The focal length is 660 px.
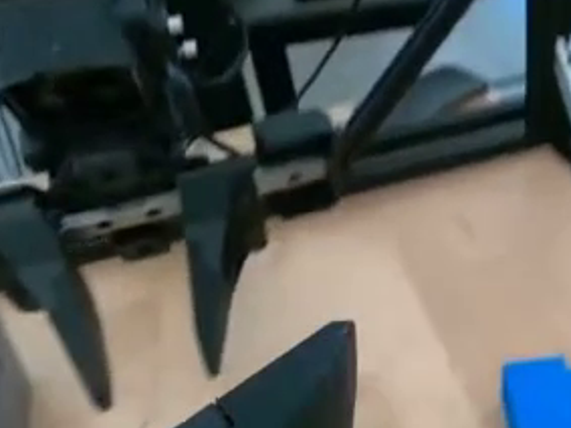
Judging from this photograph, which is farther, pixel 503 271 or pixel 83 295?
pixel 503 271

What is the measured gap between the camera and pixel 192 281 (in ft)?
0.838

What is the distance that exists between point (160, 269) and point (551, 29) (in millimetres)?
387

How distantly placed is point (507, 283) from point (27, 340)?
36.0 cm

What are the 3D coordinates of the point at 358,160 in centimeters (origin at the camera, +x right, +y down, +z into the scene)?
(7.0, -5.0, 61.0)

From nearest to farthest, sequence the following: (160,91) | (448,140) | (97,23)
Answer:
(97,23)
(160,91)
(448,140)

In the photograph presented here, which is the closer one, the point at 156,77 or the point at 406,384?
the point at 156,77

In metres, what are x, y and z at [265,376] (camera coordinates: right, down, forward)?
(-0.002, 0.021, 0.085)

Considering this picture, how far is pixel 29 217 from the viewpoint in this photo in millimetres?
265

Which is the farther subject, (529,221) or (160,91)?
(529,221)

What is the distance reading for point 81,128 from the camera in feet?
0.911

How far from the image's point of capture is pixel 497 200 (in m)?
0.548

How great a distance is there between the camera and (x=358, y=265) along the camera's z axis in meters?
0.517

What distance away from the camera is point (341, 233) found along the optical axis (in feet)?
1.824

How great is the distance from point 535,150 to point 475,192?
9.0 cm

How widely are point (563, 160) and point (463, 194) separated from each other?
0.108m

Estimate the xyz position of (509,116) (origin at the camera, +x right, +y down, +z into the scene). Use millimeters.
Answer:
(221, -97, 621)

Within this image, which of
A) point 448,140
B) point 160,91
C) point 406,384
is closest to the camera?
point 160,91

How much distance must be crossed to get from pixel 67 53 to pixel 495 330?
318 millimetres

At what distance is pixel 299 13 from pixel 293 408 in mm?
810

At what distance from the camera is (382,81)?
0.551 meters

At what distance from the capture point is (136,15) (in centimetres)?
24.9

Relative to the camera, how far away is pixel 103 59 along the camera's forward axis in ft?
0.806
